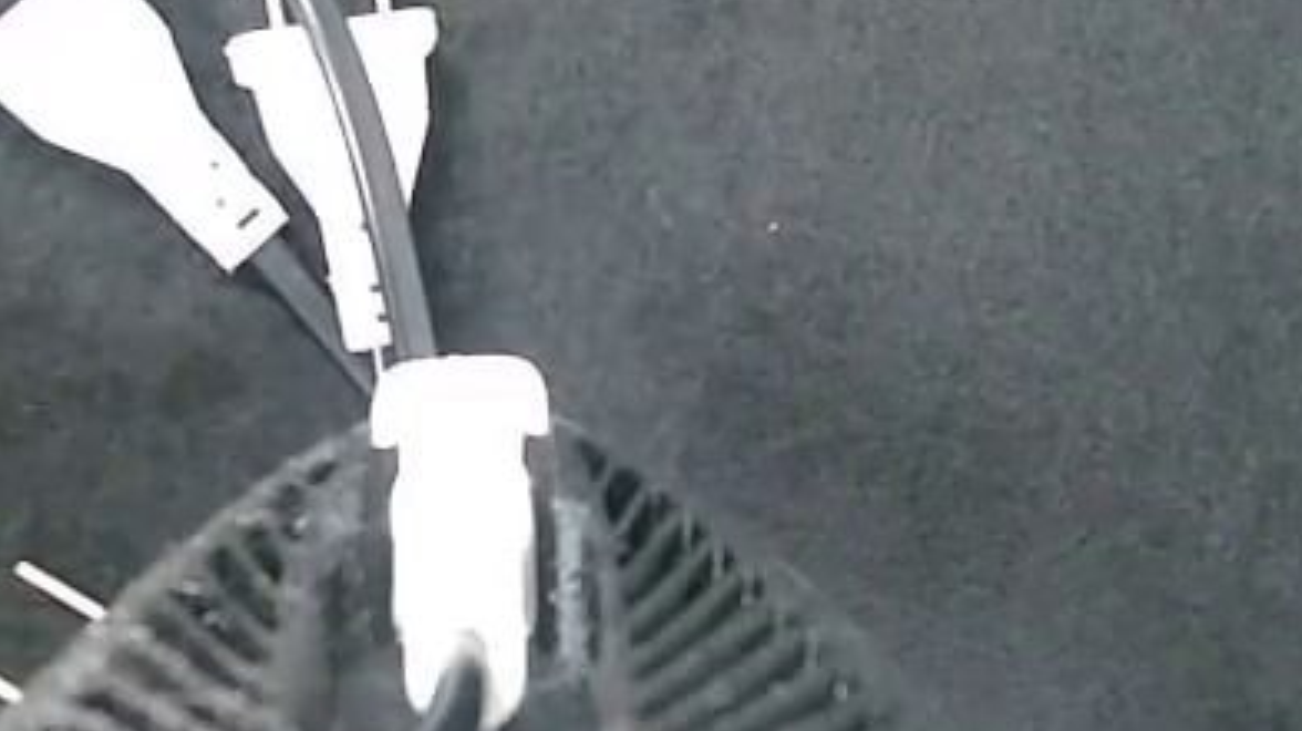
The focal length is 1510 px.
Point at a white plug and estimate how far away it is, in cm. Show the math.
Position in the image: (463, 539)
Endpoints: (393, 541), (533, 541)
Apparent size = 533 - 393 = 140 px
Real size ≈ 1.1 cm
Distance from the camera = focal length * real size / apparent size = 1510 * 1.1 / 140 = 11.9 cm
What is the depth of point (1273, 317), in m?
0.197
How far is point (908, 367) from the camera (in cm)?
19.1
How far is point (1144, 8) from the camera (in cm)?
19.6
